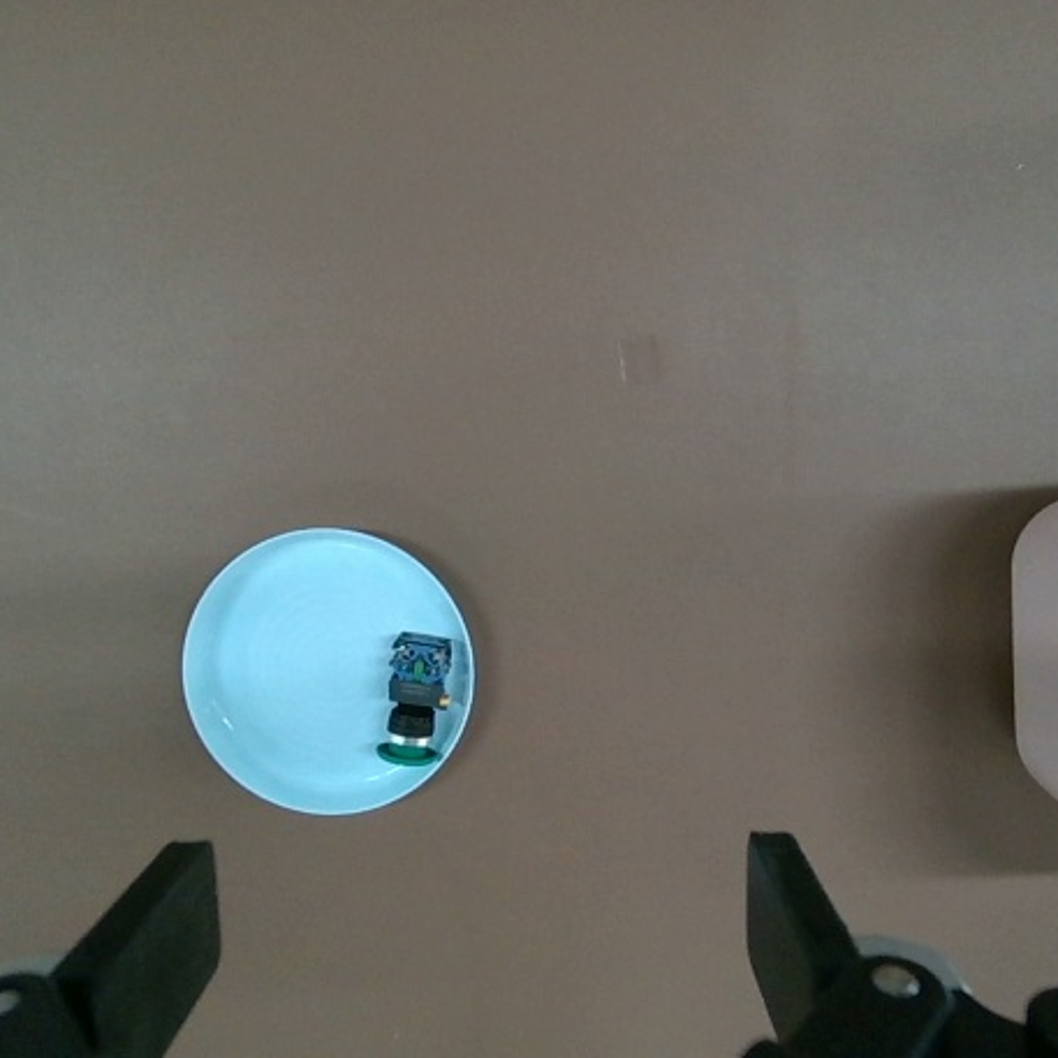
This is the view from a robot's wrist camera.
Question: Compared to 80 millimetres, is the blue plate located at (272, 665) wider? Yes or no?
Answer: yes

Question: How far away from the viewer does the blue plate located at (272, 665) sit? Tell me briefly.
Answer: Maybe 580 millimetres.

